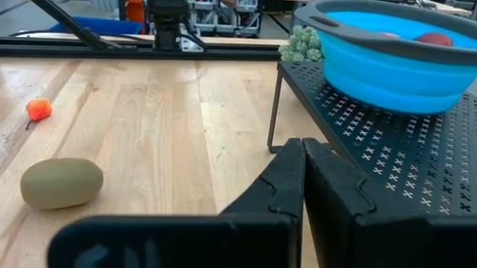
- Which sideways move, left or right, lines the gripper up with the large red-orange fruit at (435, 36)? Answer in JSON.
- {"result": "right"}
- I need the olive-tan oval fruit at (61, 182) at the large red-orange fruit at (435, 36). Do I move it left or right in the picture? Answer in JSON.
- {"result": "right"}
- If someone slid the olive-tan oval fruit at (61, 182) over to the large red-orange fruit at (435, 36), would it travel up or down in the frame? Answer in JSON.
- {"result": "up"}
